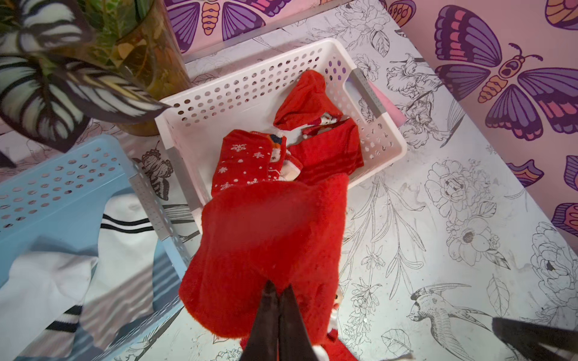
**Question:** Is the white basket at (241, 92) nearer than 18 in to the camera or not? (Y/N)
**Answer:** Y

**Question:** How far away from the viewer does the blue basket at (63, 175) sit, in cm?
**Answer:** 25.2

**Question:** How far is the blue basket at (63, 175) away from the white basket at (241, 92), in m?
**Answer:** 0.253

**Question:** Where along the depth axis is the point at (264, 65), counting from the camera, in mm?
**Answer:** 298

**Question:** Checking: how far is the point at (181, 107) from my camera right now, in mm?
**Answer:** 285

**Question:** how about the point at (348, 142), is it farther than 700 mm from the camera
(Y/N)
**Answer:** N

